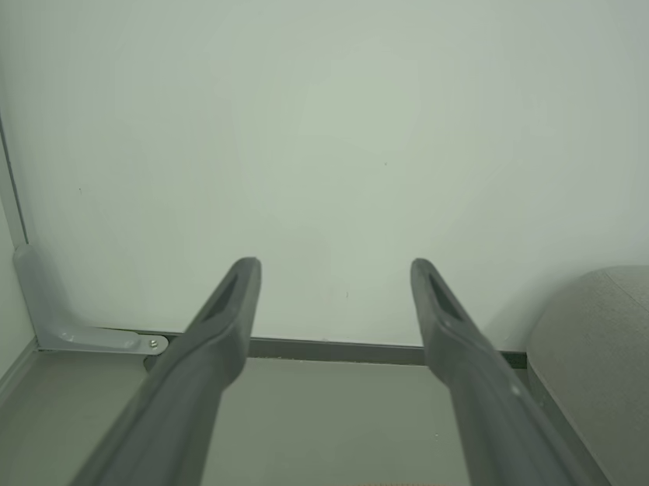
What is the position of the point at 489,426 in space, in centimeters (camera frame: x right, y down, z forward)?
(3.5, 3.9, 7.6)

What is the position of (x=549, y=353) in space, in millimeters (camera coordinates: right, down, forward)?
(410, 202, 659)

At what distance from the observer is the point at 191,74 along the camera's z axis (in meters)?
0.516

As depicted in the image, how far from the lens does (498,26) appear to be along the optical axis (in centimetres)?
50.5

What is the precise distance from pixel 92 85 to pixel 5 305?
352 mm

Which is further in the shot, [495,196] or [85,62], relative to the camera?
[495,196]

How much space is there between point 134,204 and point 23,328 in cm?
27.8

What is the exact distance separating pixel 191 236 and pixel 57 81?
0.279m

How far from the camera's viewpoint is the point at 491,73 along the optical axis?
53.4 centimetres

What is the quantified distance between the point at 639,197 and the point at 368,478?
67.3cm

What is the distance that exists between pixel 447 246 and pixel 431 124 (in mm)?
220

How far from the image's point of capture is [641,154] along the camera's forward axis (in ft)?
1.970

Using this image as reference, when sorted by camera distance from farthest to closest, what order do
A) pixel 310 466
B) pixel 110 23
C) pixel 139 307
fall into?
pixel 139 307 > pixel 310 466 > pixel 110 23

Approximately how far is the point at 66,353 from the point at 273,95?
0.610 metres

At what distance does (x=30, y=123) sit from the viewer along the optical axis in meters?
0.531

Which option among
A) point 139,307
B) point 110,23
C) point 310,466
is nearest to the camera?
point 110,23

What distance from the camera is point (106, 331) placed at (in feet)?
2.200

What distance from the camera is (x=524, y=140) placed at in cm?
58.2

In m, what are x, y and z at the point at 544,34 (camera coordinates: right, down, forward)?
(0.305, -0.290, 0.512)

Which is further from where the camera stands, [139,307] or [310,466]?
[139,307]

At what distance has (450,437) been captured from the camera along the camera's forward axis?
66.7cm

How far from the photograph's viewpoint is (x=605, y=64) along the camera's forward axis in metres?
0.532

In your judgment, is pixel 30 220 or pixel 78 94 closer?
pixel 78 94
